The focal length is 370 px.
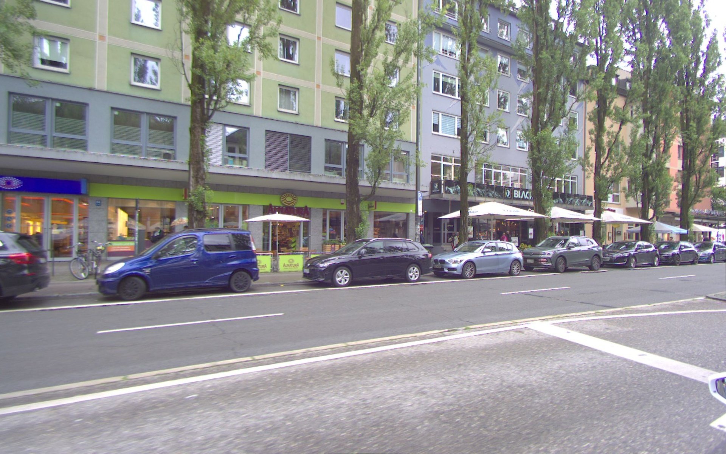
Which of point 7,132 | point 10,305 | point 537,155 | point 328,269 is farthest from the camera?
point 537,155

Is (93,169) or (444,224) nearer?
(93,169)

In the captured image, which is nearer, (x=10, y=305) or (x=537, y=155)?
(x=10, y=305)

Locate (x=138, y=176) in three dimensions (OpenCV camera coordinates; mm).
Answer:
(-11104, -2496, 18170)

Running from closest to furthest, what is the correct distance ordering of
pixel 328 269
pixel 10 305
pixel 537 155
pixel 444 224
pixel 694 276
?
pixel 10 305, pixel 328 269, pixel 694 276, pixel 537 155, pixel 444 224

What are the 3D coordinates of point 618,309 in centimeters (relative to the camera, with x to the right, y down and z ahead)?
(482, 145, 710)

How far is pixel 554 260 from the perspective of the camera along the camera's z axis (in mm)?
16783

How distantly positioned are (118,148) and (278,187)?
785 centimetres

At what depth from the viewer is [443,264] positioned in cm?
1400

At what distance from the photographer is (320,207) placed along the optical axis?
2310 centimetres

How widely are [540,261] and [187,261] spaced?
1435cm

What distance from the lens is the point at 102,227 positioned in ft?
57.4

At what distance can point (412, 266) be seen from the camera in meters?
12.8

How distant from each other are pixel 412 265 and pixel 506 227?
1169 inches

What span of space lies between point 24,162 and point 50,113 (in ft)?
8.16

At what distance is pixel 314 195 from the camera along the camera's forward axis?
2255cm

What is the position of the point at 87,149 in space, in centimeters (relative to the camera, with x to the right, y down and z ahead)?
(-1290, -357, 1724)

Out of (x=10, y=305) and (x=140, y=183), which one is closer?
(x=10, y=305)

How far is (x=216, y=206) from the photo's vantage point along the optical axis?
2003cm

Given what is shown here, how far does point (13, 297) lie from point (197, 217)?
688 cm

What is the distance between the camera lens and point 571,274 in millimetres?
14559

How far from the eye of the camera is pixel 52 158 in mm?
15466

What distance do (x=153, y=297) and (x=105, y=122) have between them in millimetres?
13058
